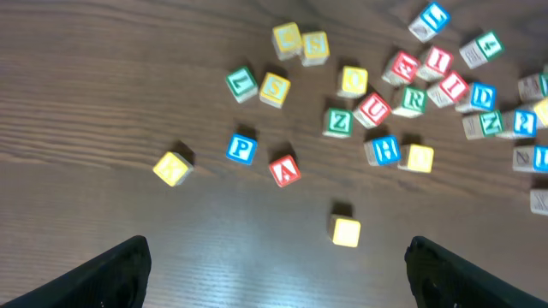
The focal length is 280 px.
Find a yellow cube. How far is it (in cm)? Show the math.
Pixel: (345, 225)
Edges: (331, 229), (359, 233)
Span in pixels = √((359 − 331)² + (233 − 229)²) = 28 px
Real span ≈ 3.4 cm
Depth = focal length × real span ÷ span in pixels = 280 × 3.4 ÷ 28 = 34.0 cm
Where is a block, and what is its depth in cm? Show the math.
Pixel: (172, 168)
Edges: (161, 158), (184, 178)
Span in pixels = √((184 − 161)² + (178 − 158)²) = 30 px
Real span ≈ 3.6 cm
Depth = focal length × real span ÷ span in pixels = 280 × 3.6 ÷ 30 = 33.6 cm
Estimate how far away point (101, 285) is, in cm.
7.3
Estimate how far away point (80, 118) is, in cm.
35.6
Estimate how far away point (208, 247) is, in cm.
35.7
